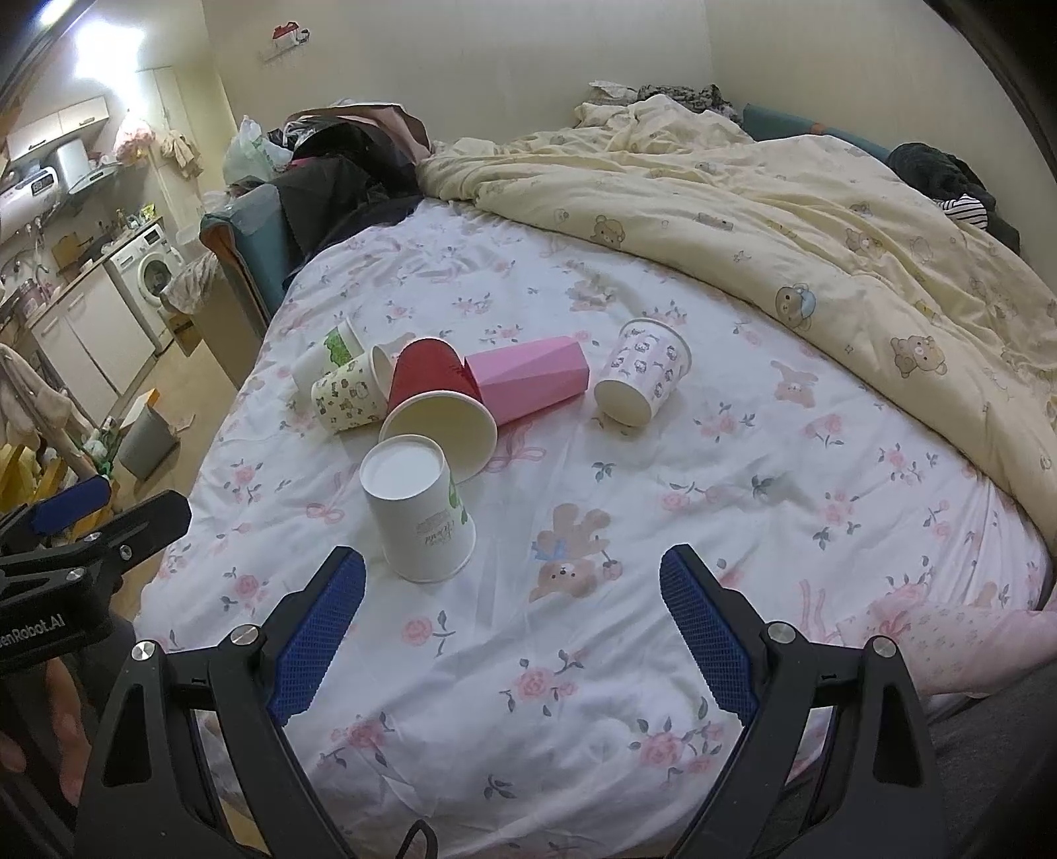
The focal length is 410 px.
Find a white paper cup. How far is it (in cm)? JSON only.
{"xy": [423, 520], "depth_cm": 22.7}
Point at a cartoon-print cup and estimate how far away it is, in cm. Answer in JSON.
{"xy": [647, 362], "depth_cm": 29.9}
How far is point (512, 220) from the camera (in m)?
0.675
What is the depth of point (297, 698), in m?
0.064
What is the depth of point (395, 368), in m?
0.345
